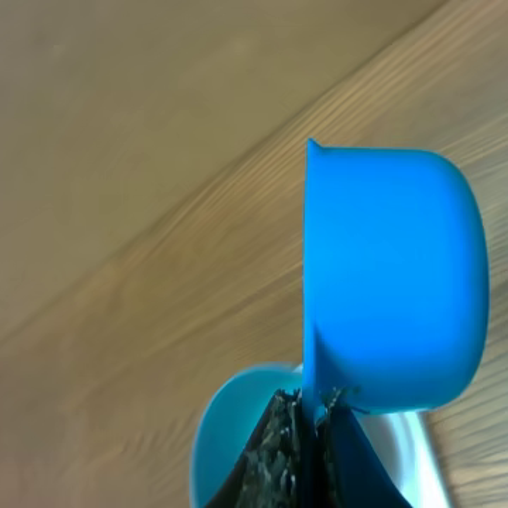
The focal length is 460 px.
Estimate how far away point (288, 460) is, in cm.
6.4
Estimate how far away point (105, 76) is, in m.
0.39
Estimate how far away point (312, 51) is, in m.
0.43
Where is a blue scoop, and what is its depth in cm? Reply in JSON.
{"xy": [395, 251], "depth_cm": 9.2}
